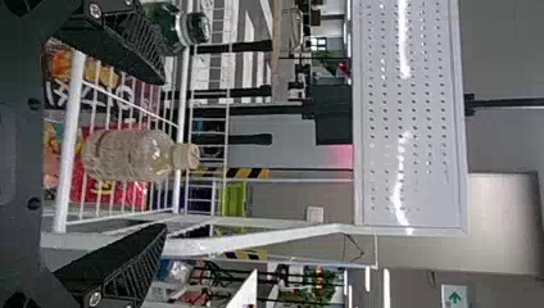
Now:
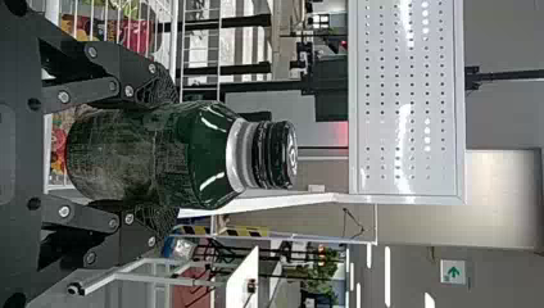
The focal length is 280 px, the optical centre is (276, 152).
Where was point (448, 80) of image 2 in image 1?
[448, 115]
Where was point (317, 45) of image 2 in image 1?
[315, 67]
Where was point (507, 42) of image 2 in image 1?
[499, 70]
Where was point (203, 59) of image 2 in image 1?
[204, 78]
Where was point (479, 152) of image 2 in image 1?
[478, 175]
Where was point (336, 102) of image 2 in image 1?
[337, 126]
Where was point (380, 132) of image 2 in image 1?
[383, 164]
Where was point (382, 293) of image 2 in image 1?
out of view
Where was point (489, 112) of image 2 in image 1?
[485, 136]
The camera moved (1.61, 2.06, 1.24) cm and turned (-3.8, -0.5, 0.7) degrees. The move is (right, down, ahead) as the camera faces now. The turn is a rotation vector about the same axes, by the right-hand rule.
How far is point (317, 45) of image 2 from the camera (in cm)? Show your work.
Match in image 1: (315, 67)
Lens distortion: small
Corrected for the turn = (315, 67) rotated by (3.8, 0.5, -0.7) degrees = (317, 46)
Shift in y = 46 - 45 = 1 px, too small to triangulate
Depth: about 865.1 cm
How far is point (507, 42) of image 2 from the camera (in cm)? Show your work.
Match in image 1: (499, 70)
Lens distortion: small
Corrected for the turn = (499, 70) rotated by (3.8, 0.5, -0.7) degrees = (507, 46)
Shift in y = 46 - 42 = 4 px, too small to triangulate
Depth: about 231.8 cm
